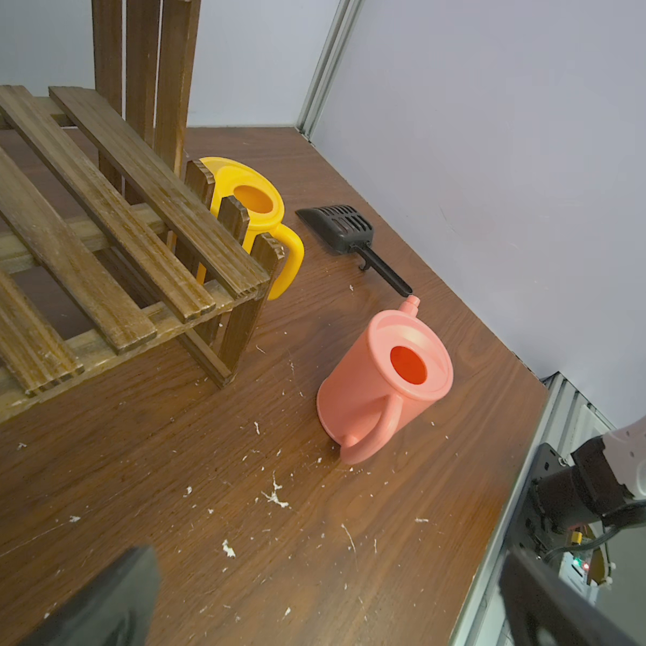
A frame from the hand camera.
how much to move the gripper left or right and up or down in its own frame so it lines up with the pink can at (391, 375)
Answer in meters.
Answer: right 0.058 m and down 0.075 m
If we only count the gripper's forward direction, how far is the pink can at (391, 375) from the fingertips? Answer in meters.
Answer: 0.214 m
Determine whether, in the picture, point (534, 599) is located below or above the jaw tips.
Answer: below
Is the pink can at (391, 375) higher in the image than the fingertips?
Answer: yes
